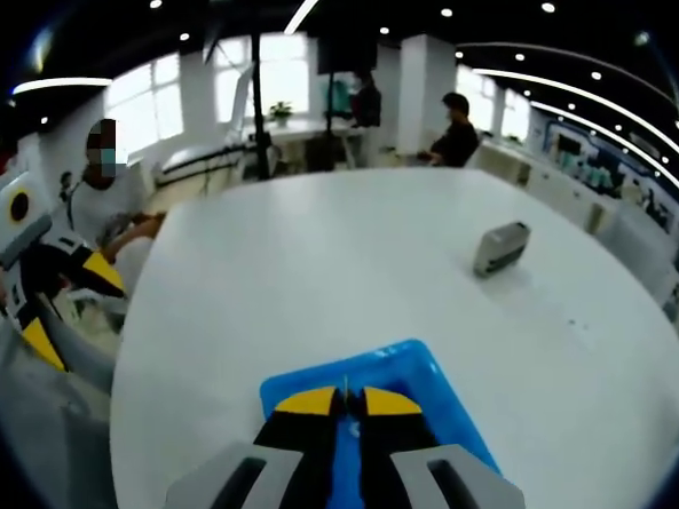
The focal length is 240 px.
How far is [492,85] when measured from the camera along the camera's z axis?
11.670 ft

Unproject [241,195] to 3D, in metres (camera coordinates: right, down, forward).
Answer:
(-0.253, -0.155, 0.572)

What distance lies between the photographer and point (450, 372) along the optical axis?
0.644 ft

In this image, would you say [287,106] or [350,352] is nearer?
[350,352]

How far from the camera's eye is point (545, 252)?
1.243ft

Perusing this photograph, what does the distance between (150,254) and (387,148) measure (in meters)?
4.34

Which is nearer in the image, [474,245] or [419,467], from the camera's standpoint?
[419,467]

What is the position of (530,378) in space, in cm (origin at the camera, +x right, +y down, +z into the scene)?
(20.6, 13.0, 17.3)

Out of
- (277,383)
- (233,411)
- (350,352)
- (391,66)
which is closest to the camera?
(277,383)

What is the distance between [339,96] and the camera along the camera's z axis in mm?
1477

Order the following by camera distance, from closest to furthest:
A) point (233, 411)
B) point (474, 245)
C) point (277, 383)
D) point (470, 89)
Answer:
point (277, 383) → point (233, 411) → point (474, 245) → point (470, 89)

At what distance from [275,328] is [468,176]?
866 mm

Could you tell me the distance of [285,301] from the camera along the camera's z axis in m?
0.28

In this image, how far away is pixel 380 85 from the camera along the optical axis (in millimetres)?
3384

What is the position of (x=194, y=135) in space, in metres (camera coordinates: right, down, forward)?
(-2.304, -1.918, 2.982)

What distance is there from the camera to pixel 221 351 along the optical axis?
0.21 meters

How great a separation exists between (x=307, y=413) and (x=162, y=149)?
4.40 m

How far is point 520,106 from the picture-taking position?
386.5 centimetres

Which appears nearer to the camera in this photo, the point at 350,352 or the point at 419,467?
the point at 419,467

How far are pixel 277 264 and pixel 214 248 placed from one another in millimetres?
131

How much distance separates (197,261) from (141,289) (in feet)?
0.36

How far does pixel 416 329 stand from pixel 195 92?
4.23m

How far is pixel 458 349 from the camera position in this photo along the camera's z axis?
21.7 centimetres
